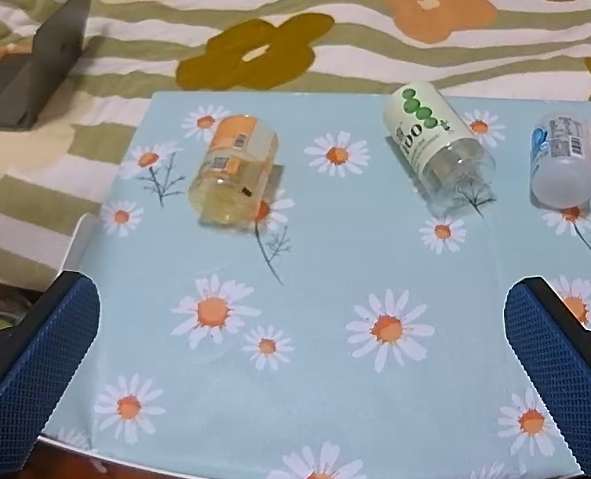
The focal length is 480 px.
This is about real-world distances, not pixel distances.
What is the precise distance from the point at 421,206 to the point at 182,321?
0.736ft

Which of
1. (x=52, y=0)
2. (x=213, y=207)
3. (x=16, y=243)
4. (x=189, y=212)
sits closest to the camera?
(x=213, y=207)

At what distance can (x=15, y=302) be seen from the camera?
92.9cm

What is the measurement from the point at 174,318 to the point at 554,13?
0.990 m

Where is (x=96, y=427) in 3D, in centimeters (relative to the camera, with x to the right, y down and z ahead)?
(-14.4, 14.5, 31.8)

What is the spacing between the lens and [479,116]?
47.4 cm

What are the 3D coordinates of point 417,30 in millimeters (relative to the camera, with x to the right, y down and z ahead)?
(245, -406, 870)

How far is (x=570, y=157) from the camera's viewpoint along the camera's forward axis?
360 millimetres

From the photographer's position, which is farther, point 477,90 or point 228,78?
point 228,78

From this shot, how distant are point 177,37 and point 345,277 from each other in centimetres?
75.3

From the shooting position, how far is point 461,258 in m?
0.385

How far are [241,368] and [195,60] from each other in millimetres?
695

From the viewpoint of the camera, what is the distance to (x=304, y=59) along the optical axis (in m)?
0.796

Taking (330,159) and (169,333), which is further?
(330,159)

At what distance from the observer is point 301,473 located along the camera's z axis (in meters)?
0.297

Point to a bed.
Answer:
[308,5]

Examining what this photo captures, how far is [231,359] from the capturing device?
0.350m

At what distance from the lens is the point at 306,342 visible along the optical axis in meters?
0.355
